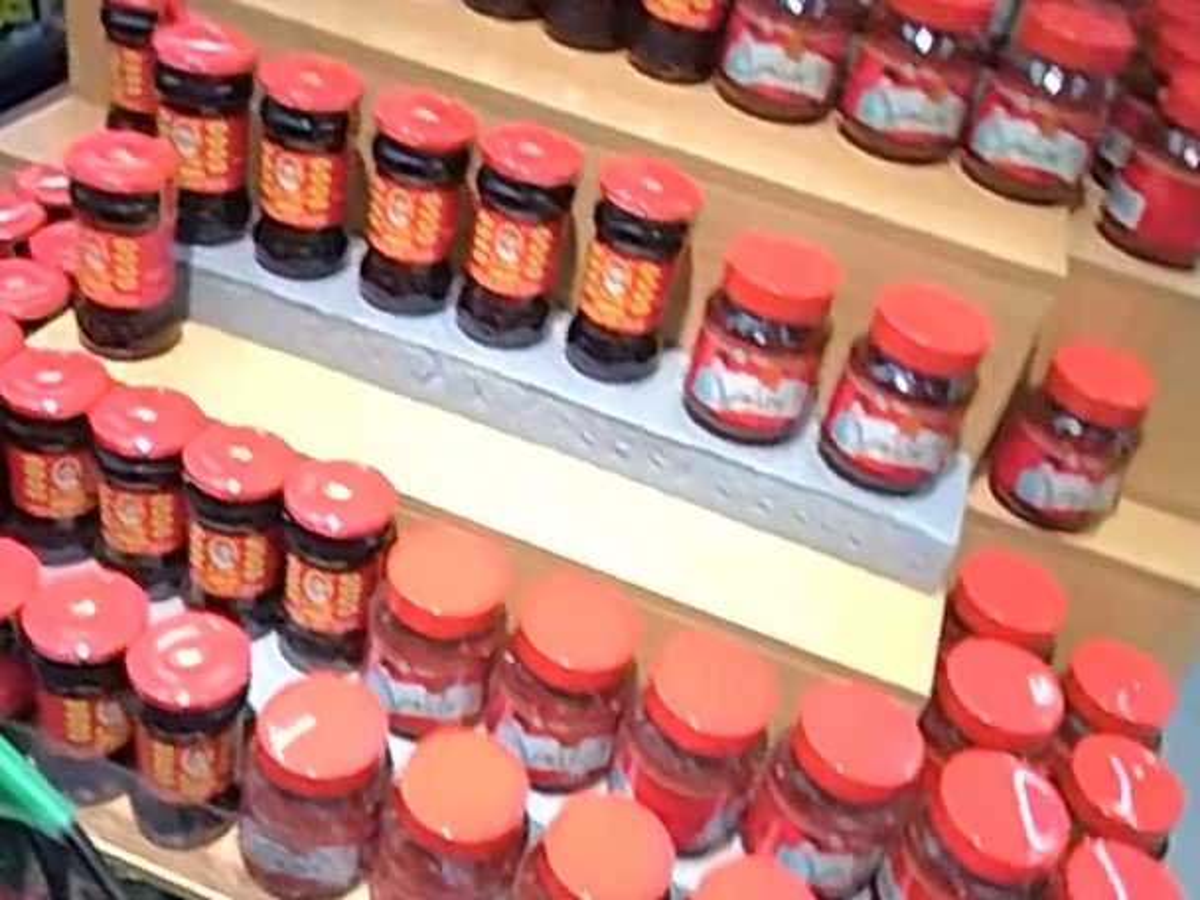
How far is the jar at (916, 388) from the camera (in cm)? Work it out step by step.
Opposite edges: (938, 286), (871, 490)
Real size ≈ 13.5 cm
Apparent size = √((938 − 871)² + (490 − 286)²) = 215 px
Focal length ≈ 1260 px
Depth = focal length × real size ÷ apparent size = 1260 × 13.5 ÷ 215 = 79.1 cm
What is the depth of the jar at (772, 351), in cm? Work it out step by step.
Opposite edges: (786, 235), (737, 442)
Real size ≈ 13.6 cm
Apparent size = √((786 − 737)² + (442 − 235)²) = 213 px
Depth = focal length × real size ÷ apparent size = 1260 × 13.6 ÷ 213 = 80.5 cm
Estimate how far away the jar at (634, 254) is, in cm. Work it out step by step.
Opposite edges: (654, 157), (610, 383)
Real size ≈ 15.2 cm
Apparent size = √((654 − 610)² + (383 − 157)²) = 230 px
Depth = focal length × real size ÷ apparent size = 1260 × 15.2 ÷ 230 = 83.3 cm
